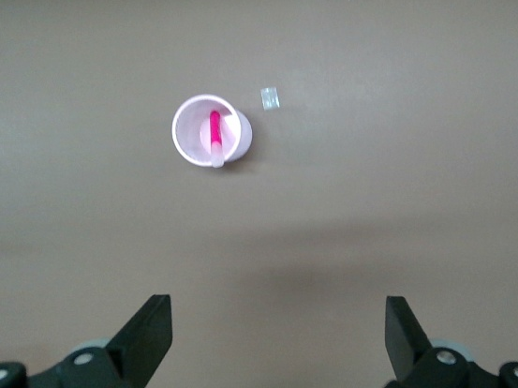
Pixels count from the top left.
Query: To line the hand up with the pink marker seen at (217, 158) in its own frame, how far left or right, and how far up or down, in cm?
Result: Move the gripper 9.9 centimetres to the left and 4.6 centimetres up.
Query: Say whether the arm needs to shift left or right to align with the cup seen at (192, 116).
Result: The answer is left.
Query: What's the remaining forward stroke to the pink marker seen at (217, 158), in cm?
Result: 30.5 centimetres from the fingertips.
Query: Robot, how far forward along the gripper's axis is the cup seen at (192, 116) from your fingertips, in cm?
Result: Roughly 35.5 centimetres.
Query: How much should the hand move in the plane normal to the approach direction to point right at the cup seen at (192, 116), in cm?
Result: In the end effector's frame, pointing the fingers straight at the cup seen at (192, 116) calls for a shift of 14.5 centimetres to the left and 10.2 centimetres up.
